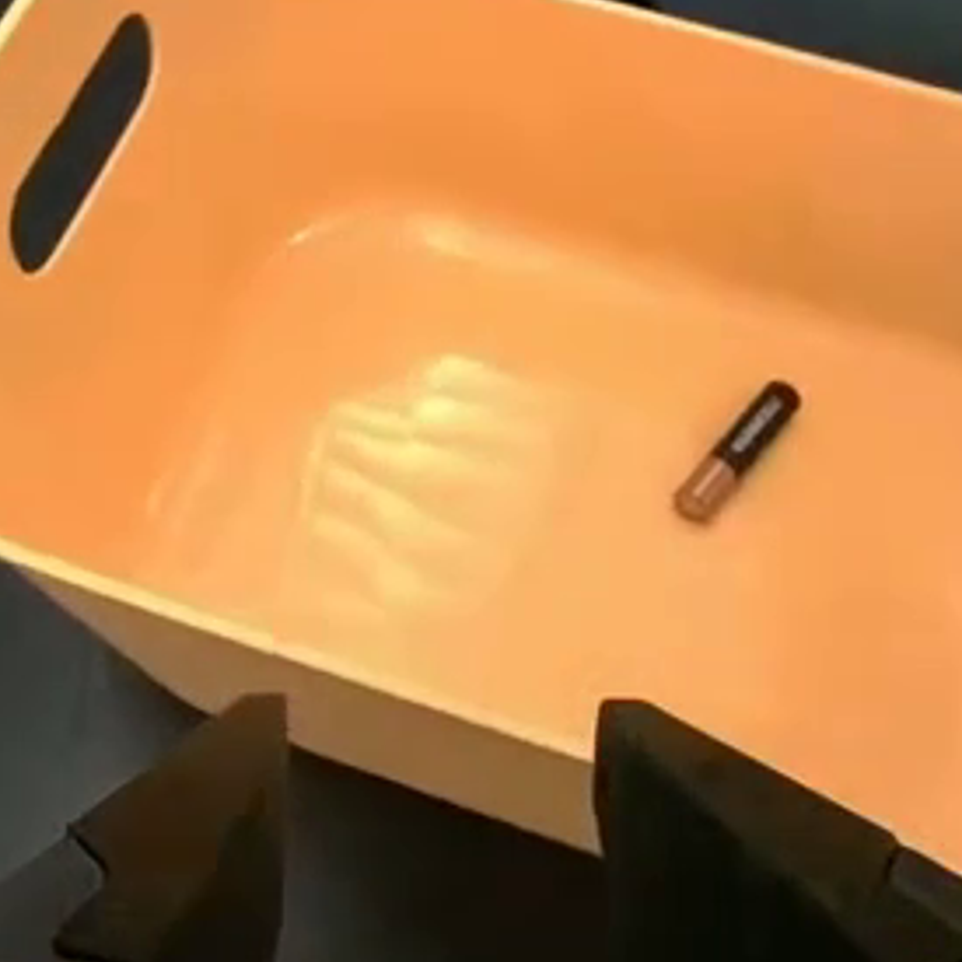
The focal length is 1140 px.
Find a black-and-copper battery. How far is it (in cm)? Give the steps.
Location: (715, 481)
Edge pixels: (684, 516), (790, 390)
Size in the image = sqrt((790 - 684)^2 + (516 - 390)^2) = 165 px
Actual size: about 4.2 cm
Distance = focal length * actual size / size in the image = 1140 * 4.2 / 165 = 29.0 cm
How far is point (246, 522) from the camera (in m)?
0.28
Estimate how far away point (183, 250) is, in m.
0.27
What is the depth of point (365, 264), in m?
0.30
